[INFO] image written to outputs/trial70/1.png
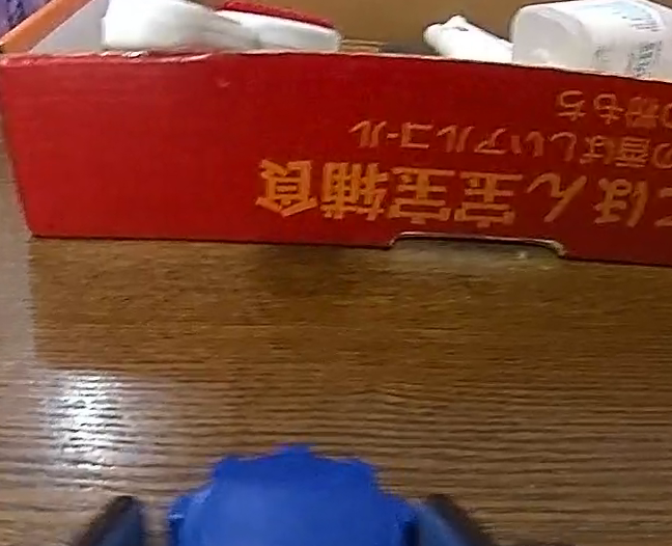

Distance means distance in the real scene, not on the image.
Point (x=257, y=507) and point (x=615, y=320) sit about 14.8 cm from each other.
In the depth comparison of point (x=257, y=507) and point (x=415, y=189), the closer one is point (x=257, y=507).
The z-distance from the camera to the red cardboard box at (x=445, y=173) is 24.7 cm.
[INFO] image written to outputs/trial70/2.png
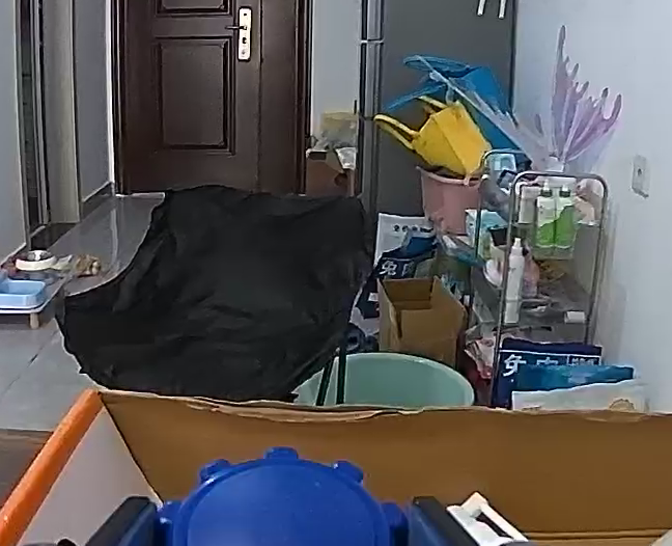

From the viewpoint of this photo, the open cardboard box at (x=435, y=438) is 33.8 cm away.
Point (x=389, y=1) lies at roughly 271.9 cm from the camera.
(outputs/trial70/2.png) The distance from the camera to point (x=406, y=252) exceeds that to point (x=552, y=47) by 37.7 cm.
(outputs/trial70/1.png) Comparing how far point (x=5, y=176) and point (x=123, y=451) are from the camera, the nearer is point (x=123, y=451).
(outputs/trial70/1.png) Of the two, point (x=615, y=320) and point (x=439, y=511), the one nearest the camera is point (x=439, y=511).
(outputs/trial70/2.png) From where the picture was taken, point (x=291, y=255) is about 156.5 cm away.
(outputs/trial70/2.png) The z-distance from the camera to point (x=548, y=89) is 236.0 cm.
